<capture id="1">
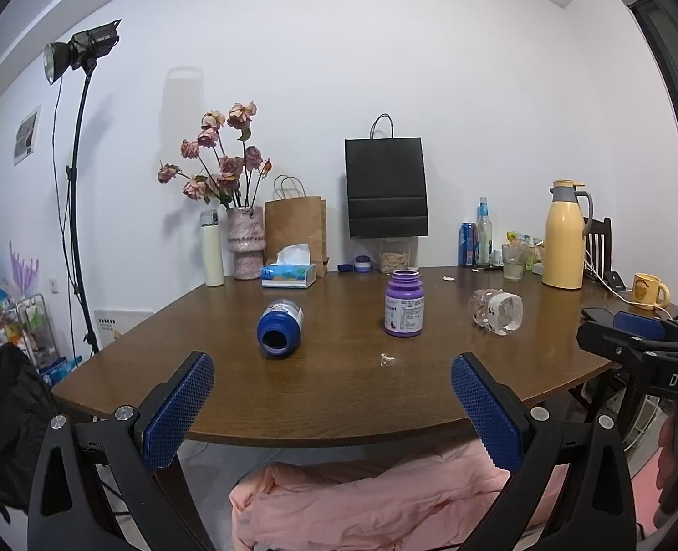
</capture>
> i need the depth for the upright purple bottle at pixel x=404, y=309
16.3 inches
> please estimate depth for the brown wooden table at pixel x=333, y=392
11.5 inches
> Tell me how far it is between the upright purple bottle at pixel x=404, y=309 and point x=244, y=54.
43.7 inches
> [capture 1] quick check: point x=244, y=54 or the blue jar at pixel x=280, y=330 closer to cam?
the blue jar at pixel x=280, y=330
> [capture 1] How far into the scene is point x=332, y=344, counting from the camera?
16.4 inches
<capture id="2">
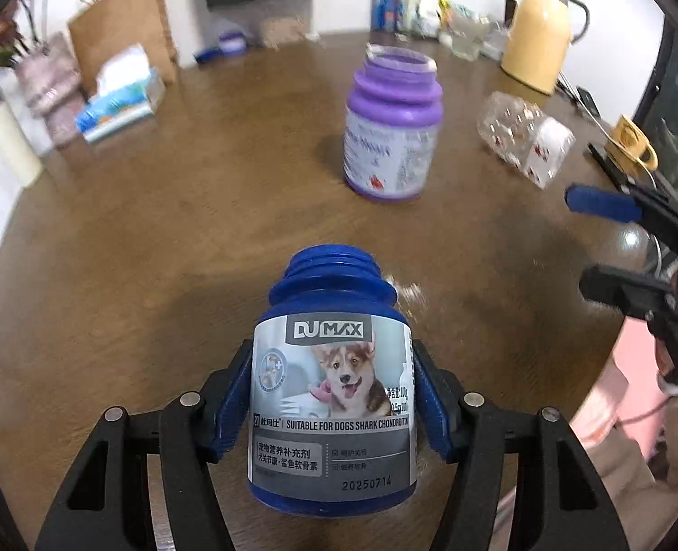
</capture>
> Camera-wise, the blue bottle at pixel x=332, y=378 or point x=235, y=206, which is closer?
the blue bottle at pixel x=332, y=378
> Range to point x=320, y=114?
10.2 inches
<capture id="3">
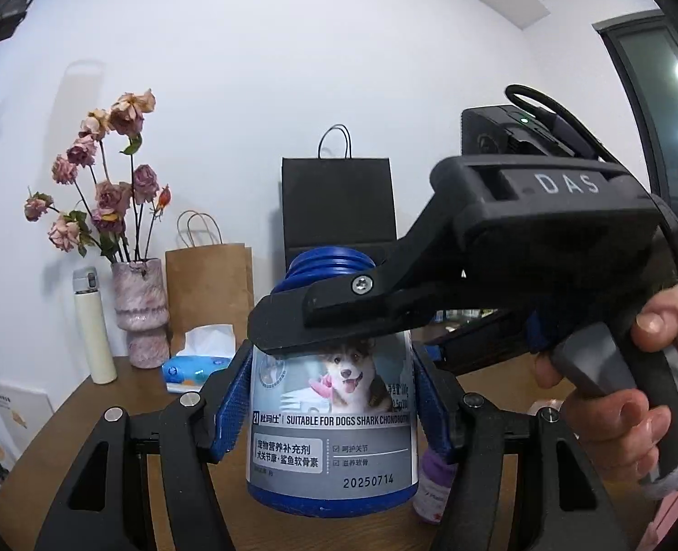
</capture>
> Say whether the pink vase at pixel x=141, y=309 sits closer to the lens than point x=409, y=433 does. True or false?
false
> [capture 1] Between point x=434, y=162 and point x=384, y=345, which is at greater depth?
point x=434, y=162
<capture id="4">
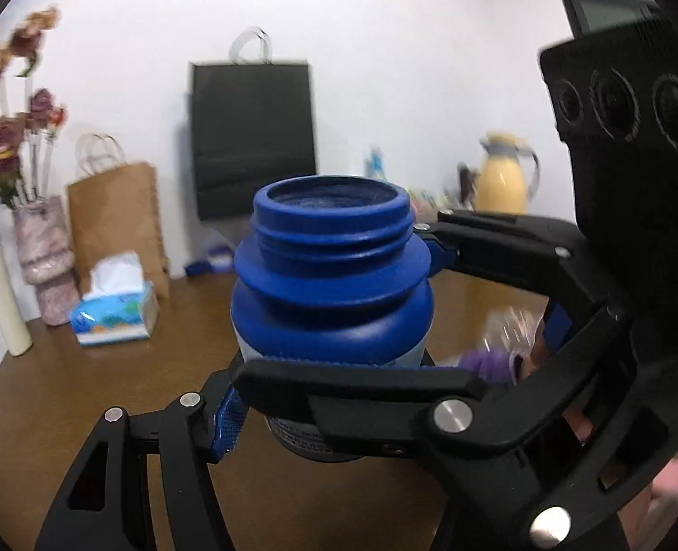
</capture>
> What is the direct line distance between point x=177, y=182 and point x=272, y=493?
22.9 inches
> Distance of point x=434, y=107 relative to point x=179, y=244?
39.7 inches
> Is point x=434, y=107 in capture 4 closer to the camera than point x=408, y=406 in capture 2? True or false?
false
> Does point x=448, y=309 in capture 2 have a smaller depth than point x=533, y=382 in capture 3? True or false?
true
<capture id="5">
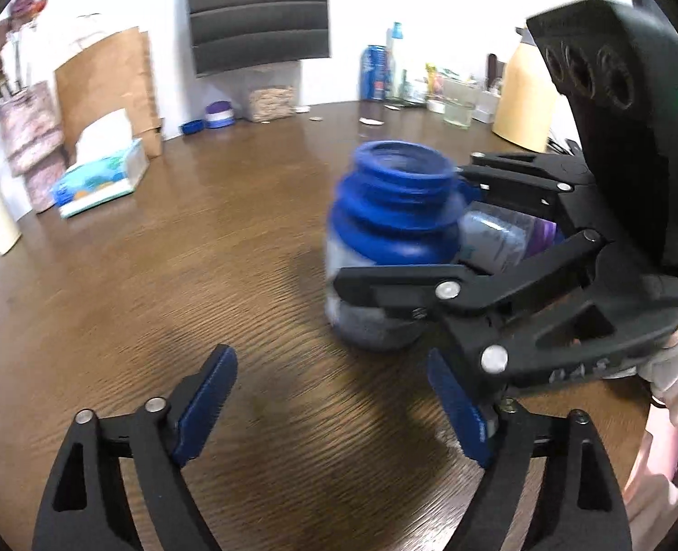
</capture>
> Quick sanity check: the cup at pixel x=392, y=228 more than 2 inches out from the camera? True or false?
true
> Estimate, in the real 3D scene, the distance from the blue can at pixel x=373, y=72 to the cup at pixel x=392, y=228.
27.2 inches
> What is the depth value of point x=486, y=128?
21.3 inches
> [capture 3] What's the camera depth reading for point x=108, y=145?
18.8 inches
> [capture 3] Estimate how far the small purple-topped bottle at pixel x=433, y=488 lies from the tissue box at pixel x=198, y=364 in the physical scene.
15.7 inches
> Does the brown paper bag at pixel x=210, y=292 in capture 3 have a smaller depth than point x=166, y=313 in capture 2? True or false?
false
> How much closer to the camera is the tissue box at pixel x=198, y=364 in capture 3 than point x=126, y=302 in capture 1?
22.8 inches
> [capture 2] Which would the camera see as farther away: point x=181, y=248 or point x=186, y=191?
point x=186, y=191
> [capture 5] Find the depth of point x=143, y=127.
13.3 inches
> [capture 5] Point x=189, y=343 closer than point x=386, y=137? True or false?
true
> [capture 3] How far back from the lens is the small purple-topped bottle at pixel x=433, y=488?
6.6 inches
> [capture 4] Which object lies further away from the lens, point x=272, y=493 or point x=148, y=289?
point x=148, y=289
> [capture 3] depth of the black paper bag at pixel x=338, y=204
23.1 inches
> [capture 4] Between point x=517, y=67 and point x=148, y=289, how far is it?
68.9 inches
